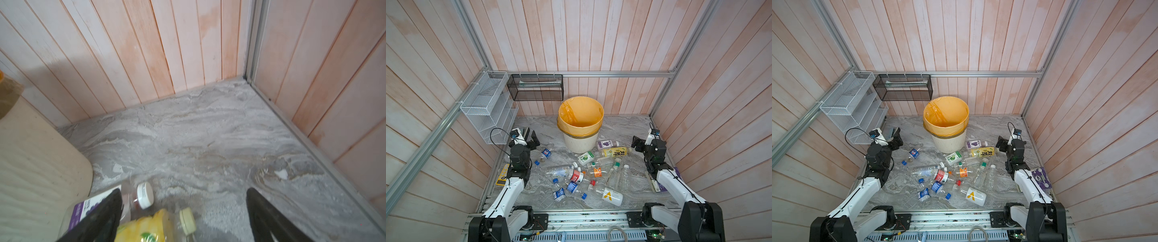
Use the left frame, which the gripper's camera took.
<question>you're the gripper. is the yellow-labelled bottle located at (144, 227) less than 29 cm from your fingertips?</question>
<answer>Yes.</answer>
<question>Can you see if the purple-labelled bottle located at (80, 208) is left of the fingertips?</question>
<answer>Yes.</answer>
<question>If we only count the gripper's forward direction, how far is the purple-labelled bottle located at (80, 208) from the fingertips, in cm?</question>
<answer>Something like 9.2 cm.</answer>
